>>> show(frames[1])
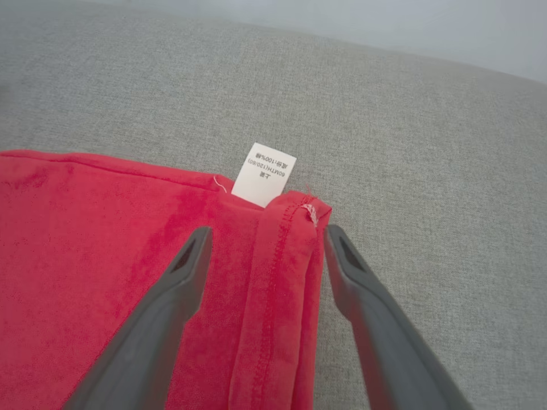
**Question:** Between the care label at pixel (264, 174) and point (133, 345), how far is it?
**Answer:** 0.115m

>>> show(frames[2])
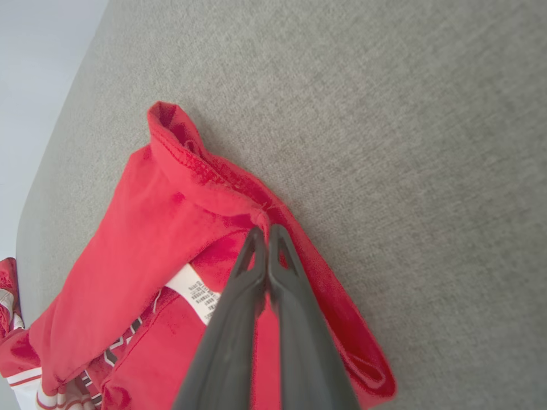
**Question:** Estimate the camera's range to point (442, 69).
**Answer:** 0.091m

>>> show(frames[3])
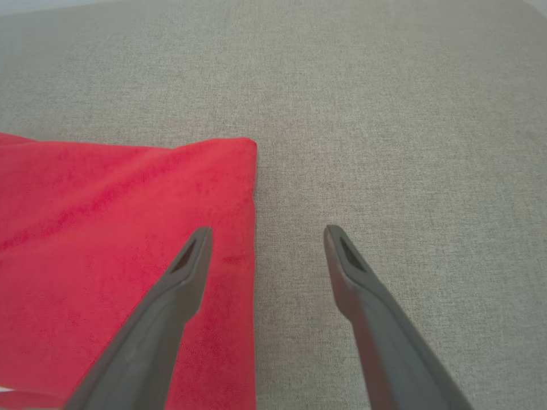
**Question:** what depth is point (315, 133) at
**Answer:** 0.216m

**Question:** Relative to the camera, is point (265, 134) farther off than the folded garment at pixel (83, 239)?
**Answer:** yes

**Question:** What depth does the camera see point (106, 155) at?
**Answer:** 0.189m

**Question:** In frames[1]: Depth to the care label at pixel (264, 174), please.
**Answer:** 0.162m

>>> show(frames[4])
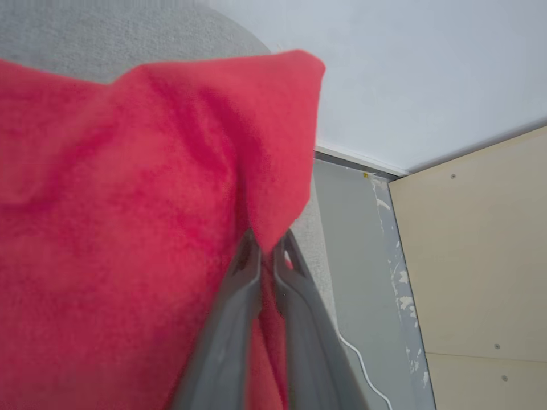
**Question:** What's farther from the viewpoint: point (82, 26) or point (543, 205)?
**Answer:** point (543, 205)

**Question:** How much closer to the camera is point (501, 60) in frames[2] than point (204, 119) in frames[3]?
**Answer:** 0.142m

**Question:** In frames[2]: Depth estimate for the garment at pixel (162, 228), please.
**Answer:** 0.142m

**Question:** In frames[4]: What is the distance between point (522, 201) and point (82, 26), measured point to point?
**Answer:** 0.804m

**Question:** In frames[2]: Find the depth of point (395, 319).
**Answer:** 0.096m

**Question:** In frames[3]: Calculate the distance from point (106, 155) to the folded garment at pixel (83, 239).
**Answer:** 0.059m

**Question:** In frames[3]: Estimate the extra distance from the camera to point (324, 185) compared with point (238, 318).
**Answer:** 0.052m

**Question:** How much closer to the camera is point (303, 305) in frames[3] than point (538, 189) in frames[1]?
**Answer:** 0.035m

